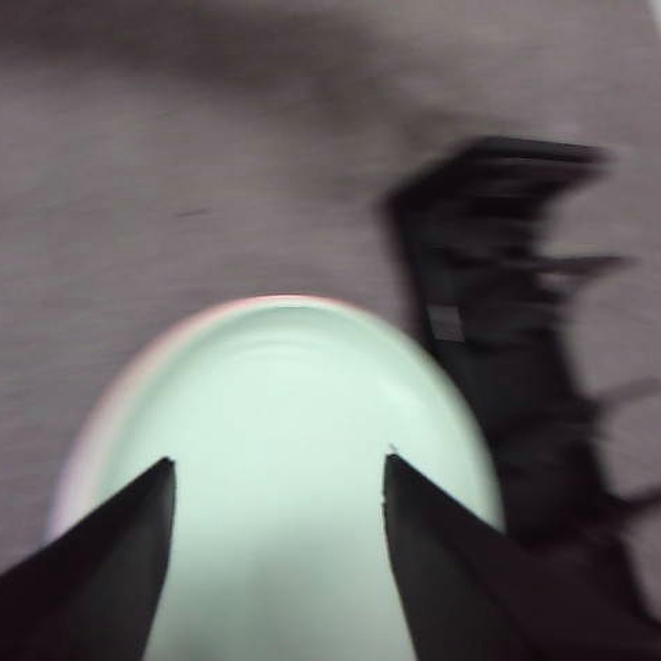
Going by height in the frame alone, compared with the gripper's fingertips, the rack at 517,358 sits higher.
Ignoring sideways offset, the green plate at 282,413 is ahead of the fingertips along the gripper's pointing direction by 15cm.
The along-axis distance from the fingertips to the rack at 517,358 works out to 25cm.
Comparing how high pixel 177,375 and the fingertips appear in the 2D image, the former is higher.
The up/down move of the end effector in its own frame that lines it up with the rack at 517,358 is 9cm down.
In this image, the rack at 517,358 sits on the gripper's right.
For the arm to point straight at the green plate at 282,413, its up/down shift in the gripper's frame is 7cm down.
